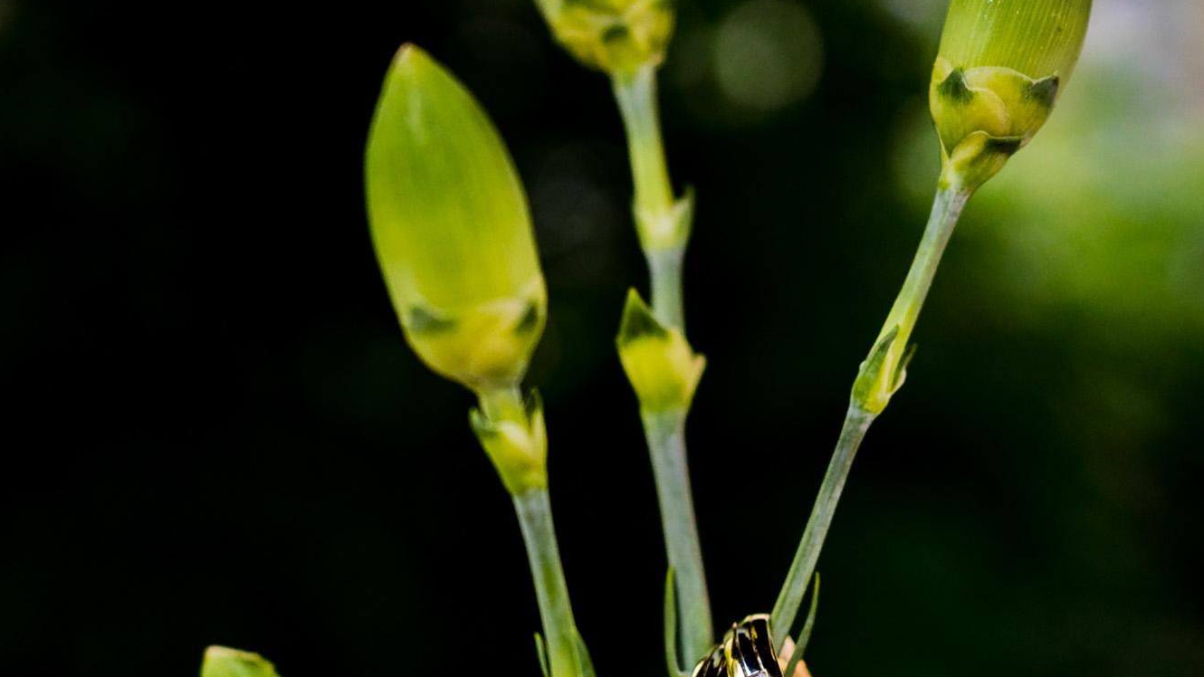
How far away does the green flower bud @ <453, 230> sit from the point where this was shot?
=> 148 mm.
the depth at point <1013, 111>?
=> 159 mm.
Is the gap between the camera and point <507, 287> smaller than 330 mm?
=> Yes.
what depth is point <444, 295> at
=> 150 mm.
